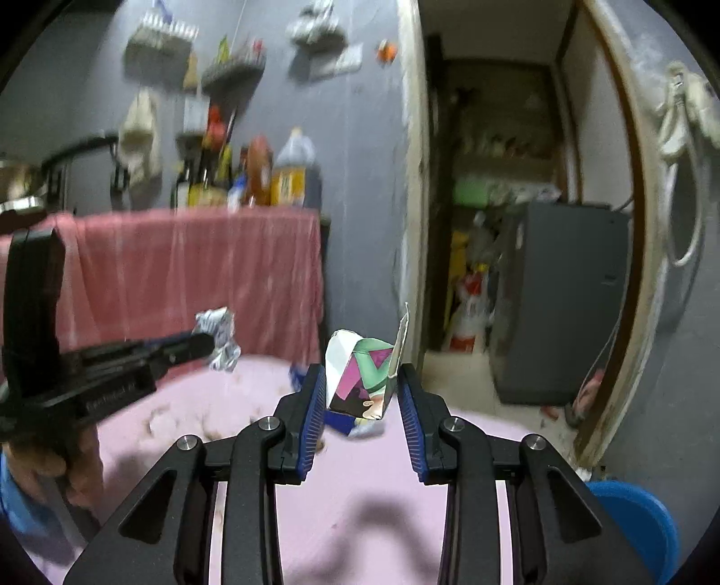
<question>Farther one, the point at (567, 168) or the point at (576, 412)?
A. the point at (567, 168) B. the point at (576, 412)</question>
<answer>A.</answer>
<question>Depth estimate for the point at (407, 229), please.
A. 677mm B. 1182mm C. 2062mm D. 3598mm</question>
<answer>A.</answer>
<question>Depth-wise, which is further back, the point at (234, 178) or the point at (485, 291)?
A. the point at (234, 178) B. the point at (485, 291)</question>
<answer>B.</answer>
